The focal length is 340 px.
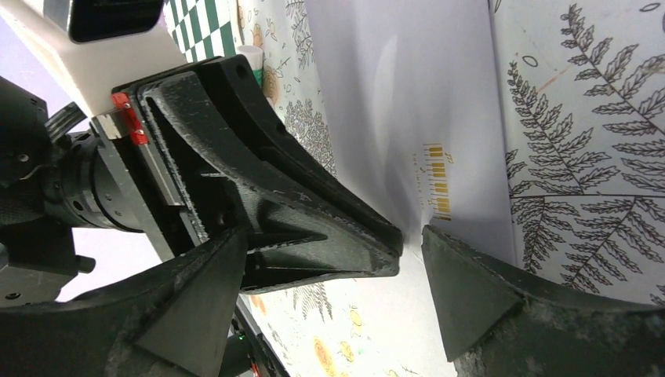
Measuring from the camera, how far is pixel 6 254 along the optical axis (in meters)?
0.168

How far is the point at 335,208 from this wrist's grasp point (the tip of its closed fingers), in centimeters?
1.1

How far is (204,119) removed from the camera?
0.132m

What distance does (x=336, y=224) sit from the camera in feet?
0.480

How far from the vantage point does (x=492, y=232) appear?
0.126 m

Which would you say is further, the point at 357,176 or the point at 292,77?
the point at 292,77

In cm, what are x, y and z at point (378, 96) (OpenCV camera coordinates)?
(2.0, -4.6, 16.1)

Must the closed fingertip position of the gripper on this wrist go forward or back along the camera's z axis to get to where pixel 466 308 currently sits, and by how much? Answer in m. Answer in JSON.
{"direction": "back", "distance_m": 0.051}

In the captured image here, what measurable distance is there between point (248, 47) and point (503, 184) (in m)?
0.218

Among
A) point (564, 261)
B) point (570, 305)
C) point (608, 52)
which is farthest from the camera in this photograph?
point (564, 261)

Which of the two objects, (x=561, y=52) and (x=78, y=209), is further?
(x=78, y=209)

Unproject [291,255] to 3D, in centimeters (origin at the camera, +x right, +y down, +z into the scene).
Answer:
(-2.1, 3.0, 16.3)

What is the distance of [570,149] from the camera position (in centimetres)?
9.8

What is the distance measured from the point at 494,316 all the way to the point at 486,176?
5.7 cm

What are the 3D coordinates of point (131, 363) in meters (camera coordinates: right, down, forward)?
(-0.041, 0.034, 0.067)

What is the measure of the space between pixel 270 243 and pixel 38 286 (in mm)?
142

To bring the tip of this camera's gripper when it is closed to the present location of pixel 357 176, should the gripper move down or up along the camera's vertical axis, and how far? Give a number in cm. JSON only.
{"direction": "up", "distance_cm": 2.7}

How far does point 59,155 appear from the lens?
0.561 ft

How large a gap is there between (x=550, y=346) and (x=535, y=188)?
6.3 centimetres

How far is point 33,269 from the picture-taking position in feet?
0.582

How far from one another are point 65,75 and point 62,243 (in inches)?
4.77

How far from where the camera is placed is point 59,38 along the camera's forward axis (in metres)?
0.122

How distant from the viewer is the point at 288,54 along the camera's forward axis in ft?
0.739

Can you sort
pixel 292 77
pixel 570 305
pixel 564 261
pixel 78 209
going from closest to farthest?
1. pixel 570 305
2. pixel 564 261
3. pixel 78 209
4. pixel 292 77

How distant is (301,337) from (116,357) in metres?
0.308

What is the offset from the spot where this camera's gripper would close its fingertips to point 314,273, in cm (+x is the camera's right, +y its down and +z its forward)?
(-0.9, 2.0, 1.1)
